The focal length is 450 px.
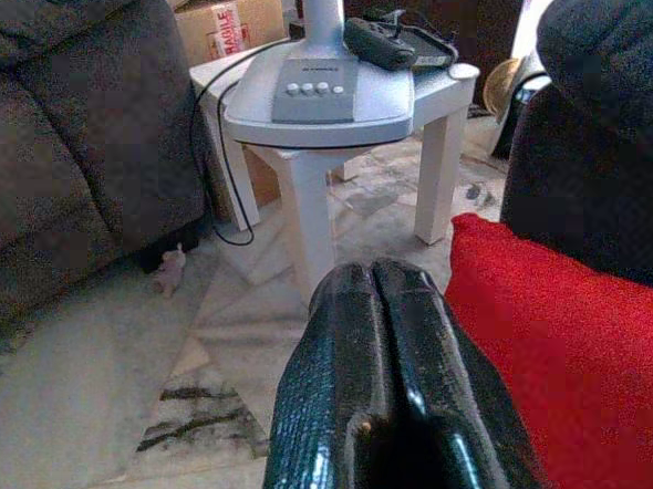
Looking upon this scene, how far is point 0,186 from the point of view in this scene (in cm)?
58.4

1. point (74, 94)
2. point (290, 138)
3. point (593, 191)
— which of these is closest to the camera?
point (593, 191)

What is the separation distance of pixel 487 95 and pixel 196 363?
865 mm

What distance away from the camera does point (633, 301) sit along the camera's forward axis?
25.2cm

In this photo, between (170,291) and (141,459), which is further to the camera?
(170,291)

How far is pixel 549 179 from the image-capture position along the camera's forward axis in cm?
36.8

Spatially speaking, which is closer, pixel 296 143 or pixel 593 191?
pixel 593 191

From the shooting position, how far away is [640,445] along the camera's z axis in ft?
0.734

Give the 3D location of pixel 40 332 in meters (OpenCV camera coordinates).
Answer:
(-0.506, 0.156, 0.800)

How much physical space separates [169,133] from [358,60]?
33.2 centimetres

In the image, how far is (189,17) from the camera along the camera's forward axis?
0.731 m

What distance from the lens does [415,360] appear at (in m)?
0.060

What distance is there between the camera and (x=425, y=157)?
75.4 cm

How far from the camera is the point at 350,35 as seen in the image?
55.5 cm

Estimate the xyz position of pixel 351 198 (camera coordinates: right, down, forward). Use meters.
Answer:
(0.054, -0.098, 0.963)

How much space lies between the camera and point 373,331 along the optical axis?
66mm

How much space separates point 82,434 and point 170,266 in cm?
30.4

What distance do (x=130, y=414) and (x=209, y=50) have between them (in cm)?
60.6

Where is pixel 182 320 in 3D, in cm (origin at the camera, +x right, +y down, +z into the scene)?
(-25.2, 13.3, 78.8)

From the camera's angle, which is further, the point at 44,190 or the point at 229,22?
the point at 229,22

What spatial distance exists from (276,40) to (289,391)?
870mm

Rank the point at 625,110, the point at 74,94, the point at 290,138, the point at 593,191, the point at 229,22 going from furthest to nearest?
the point at 229,22 → the point at 74,94 → the point at 290,138 → the point at 593,191 → the point at 625,110

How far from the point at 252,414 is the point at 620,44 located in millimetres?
621
